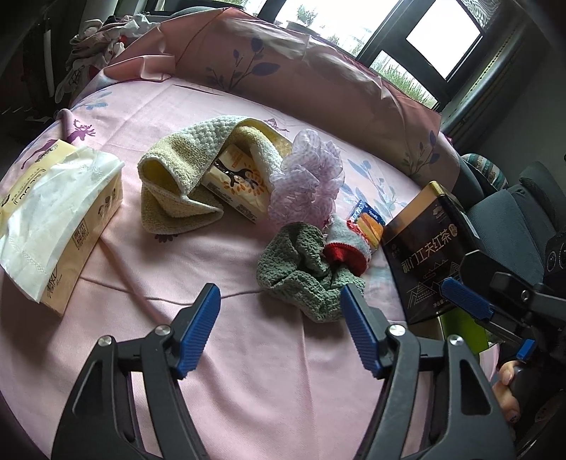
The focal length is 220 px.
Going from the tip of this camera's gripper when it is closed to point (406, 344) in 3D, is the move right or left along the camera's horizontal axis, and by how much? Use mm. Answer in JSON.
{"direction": "right", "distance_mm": 46}

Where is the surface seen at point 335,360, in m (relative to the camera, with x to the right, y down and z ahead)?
(0.046, 0.113, 0.163)

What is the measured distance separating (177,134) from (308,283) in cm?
16.9

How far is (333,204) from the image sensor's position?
24.4 centimetres

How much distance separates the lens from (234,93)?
43.0cm

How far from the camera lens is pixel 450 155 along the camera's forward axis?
1.903 ft

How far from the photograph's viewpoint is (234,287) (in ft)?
0.553

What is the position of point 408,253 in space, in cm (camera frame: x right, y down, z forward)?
(16.2, 2.8, 24.6)

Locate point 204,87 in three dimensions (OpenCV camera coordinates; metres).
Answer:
(-0.163, -0.298, 0.355)

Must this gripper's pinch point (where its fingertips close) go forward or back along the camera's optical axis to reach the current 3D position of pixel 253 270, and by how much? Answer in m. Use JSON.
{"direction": "forward", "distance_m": 0.053}

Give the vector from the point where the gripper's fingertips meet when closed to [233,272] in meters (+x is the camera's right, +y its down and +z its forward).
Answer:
(-0.041, 0.000, 0.045)

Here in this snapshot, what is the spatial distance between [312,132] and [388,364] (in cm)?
19.0

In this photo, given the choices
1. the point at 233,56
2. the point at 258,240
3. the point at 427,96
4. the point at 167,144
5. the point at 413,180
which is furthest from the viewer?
the point at 427,96

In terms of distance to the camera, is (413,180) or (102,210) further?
(413,180)

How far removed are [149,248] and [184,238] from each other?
1.27 inches

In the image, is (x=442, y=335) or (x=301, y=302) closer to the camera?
(x=301, y=302)

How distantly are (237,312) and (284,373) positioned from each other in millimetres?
60

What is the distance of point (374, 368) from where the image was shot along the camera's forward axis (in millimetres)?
64

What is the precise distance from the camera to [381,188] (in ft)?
1.357

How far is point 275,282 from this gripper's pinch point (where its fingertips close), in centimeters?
3.6

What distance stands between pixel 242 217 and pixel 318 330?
13.0 centimetres

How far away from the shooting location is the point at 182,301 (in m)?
0.141

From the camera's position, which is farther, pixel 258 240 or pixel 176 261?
pixel 258 240

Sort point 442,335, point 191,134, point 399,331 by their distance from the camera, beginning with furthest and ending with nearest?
point 442,335 > point 191,134 > point 399,331

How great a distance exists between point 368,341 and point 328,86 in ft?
1.784

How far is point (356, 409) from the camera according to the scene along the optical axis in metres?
0.135

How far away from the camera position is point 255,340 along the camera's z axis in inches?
5.86
